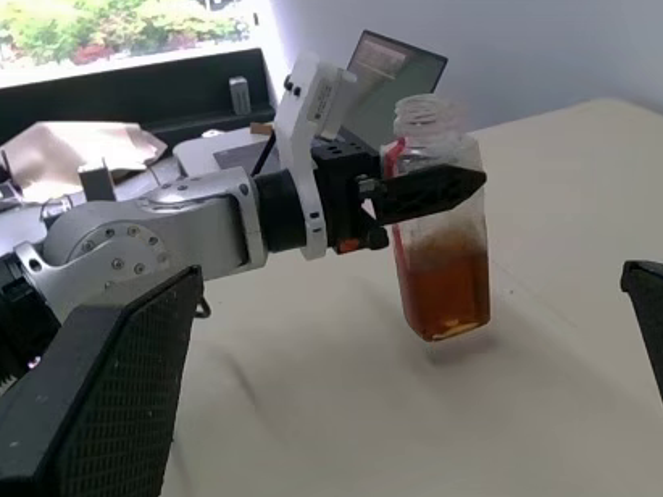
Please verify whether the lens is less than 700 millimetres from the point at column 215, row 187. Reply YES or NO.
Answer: YES
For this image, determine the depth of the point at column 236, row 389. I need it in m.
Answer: 0.442 metres
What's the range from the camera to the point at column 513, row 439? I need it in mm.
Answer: 380 millimetres
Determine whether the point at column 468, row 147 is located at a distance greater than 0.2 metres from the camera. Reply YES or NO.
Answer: YES
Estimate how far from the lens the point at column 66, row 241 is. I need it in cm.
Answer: 31.6 centimetres
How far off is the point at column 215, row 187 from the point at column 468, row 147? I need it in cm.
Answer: 15.0 centimetres
